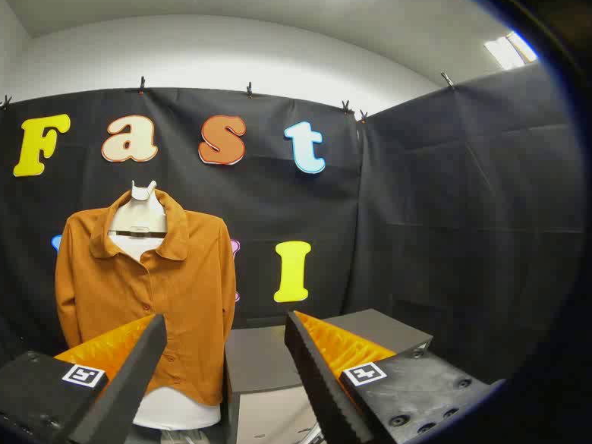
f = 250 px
Could you estimate how much farther the surface at (297, 272) is from the camera than the orange shirt at (146, 294)?
[A] 1084 mm
[B] 634 mm
Answer: [B]
Estimate the camera's range to the white mannequin torso at (139, 222).
[A] 460 mm
[B] 325 mm
Answer: [A]
How far away from the viewer does the surface at (305, 77) sit?
[A] 1196 mm
[B] 2504 mm
Answer: [A]
